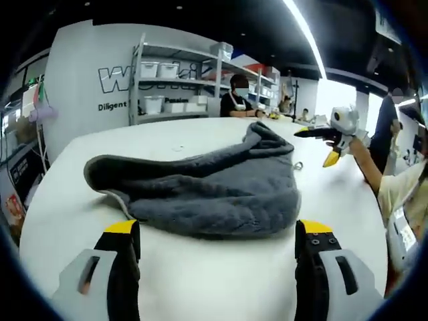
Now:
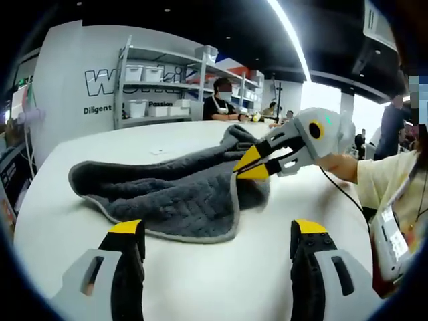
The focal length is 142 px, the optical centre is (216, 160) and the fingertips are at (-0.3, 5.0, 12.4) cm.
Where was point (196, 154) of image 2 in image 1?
[223, 152]
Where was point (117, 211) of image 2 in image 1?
[139, 208]
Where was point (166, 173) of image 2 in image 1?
[192, 170]
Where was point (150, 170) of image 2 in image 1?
[175, 167]
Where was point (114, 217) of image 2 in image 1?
[134, 215]
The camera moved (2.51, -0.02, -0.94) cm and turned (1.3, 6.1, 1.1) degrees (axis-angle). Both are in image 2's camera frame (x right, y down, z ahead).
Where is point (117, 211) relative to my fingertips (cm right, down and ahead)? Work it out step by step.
In image 1: (139, 208)
Lens distortion: too large to triangulate
Depth by eye ≈ 14.8 cm
Right of the camera ≈ -13.4 cm
Down from the camera ≈ 6.9 cm
Offset = (right, down, depth) − fingertips = (-13.4, 6.9, 14.8) − (-0.3, 5.0, 12.4) = (-13.1, 1.9, 2.4) cm
Would closing now pinch that exact spot? no
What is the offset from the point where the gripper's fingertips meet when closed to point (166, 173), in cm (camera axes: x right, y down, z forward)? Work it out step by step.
In image 1: (192, 170)
Lens distortion: too large to triangulate
Depth by eye ≈ 24.8 cm
Right of the camera ≈ -9.2 cm
Down from the camera ≈ 2.4 cm
Offset = (right, down, depth) − fingertips = (-9.2, 2.4, 24.8) − (-0.3, 5.0, 12.4) = (-8.9, -2.6, 12.4) cm
Would closing now pinch that exact spot? no
